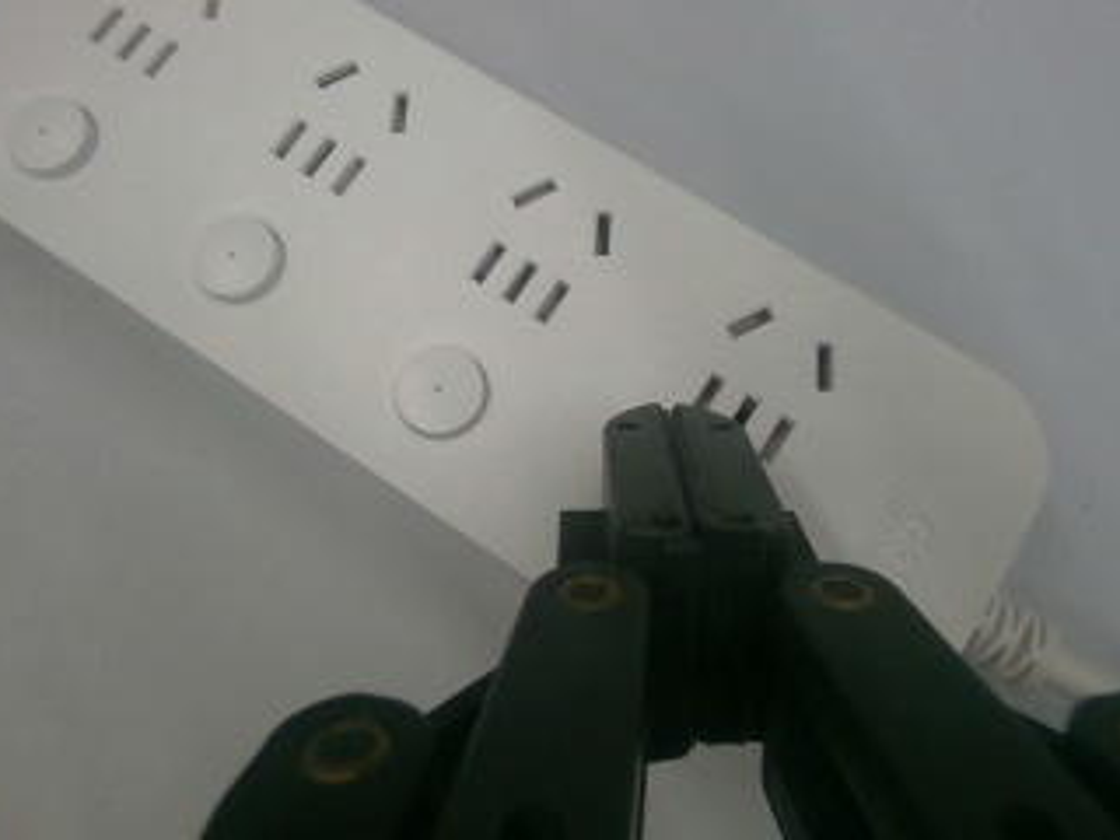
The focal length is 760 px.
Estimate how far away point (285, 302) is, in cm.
12.6
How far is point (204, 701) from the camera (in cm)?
14.5
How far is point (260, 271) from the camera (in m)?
0.125
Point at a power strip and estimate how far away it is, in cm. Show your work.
Pixel: (428, 264)
Edges: (374, 468), (573, 126)
Apparent size = √((573 − 374)² + (468 − 126)²) = 396 px
Physical size ≈ 6.7 cm
Depth = focal length × physical size ÷ apparent size = 760 × 6.7 ÷ 396 = 12.9 cm
